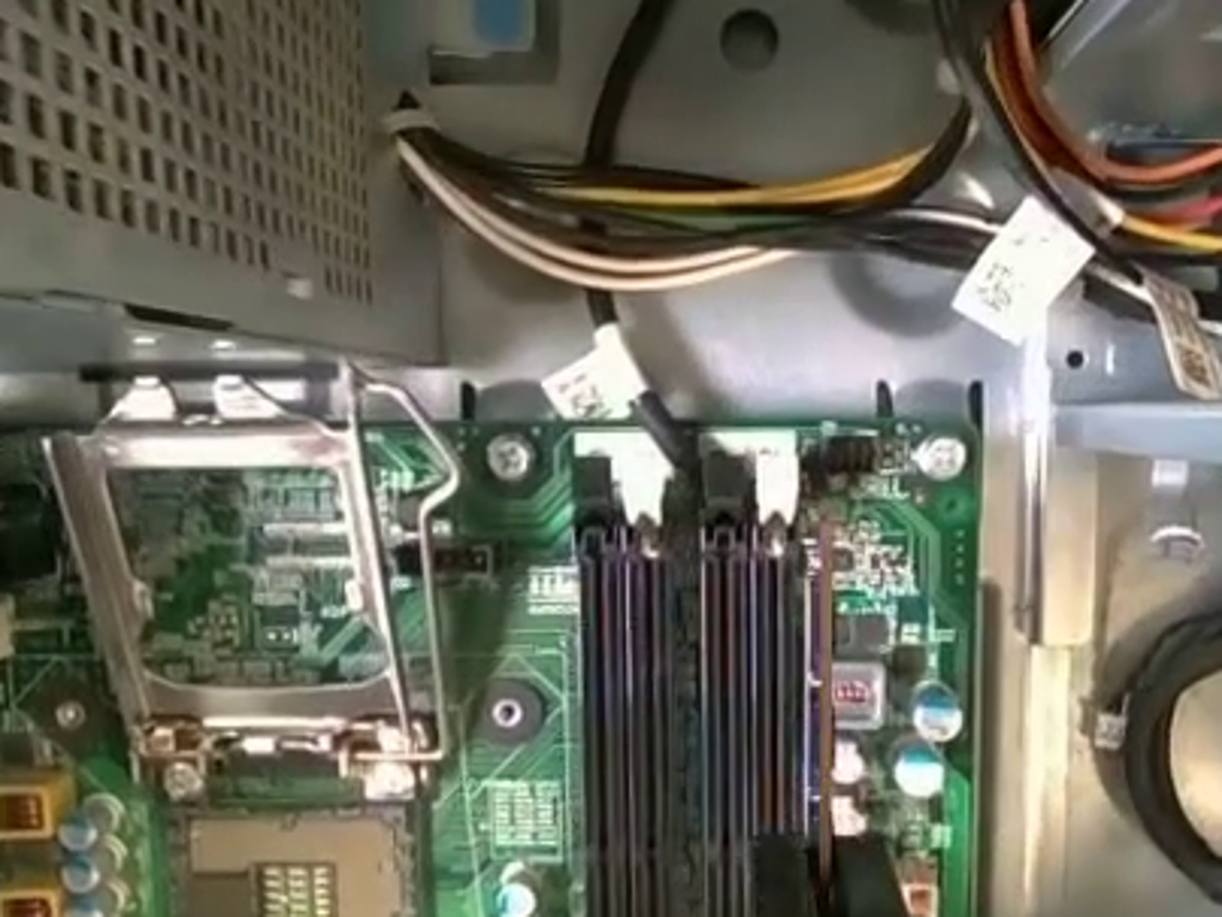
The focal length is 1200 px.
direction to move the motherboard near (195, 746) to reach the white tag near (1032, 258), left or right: right
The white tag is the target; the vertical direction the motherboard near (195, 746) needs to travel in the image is up.
